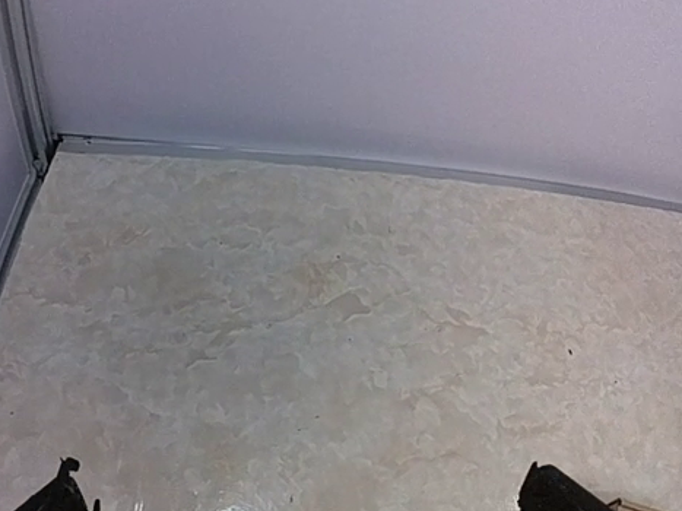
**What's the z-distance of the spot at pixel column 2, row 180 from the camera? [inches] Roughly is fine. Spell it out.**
Eighteen inches.

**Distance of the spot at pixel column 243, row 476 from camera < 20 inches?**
Yes.

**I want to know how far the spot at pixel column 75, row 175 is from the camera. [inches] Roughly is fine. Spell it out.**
Twenty inches.

